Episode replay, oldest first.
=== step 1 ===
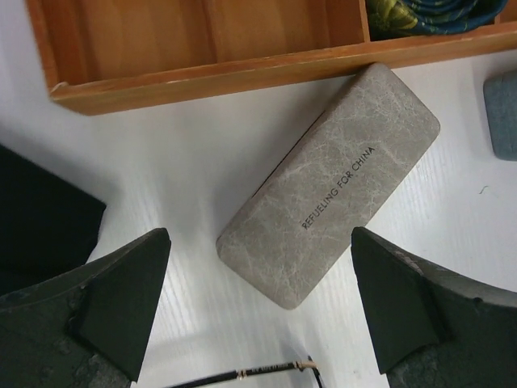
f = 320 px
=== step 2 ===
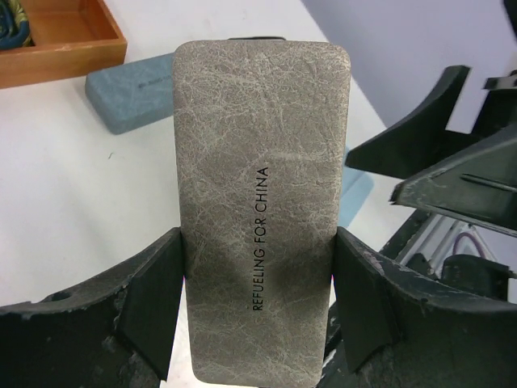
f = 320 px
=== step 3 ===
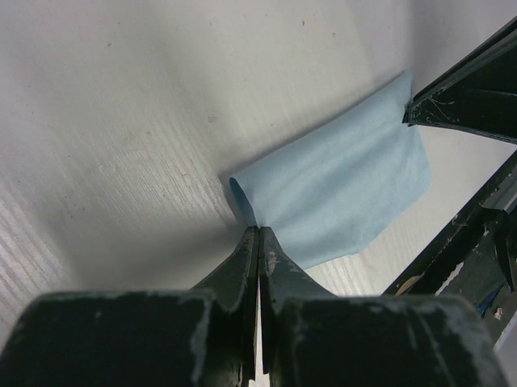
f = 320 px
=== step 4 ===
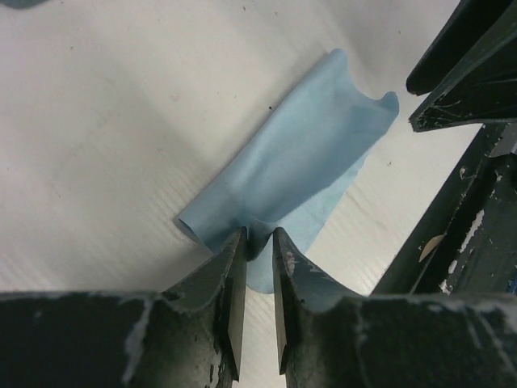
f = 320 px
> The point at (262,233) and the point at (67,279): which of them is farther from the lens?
The point at (262,233) sits farther back.
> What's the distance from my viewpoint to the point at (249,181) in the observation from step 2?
I'd say 12.0 centimeters.
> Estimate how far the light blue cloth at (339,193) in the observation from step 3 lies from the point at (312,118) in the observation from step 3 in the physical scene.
Approximately 4.5 centimeters.
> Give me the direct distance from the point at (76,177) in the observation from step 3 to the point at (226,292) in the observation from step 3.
7.5 centimeters
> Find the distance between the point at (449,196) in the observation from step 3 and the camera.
24.3 centimeters from the camera.
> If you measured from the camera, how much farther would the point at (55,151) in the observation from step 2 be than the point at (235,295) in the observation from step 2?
About 19.3 centimeters.
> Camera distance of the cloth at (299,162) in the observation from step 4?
Looks like 17.4 centimeters.
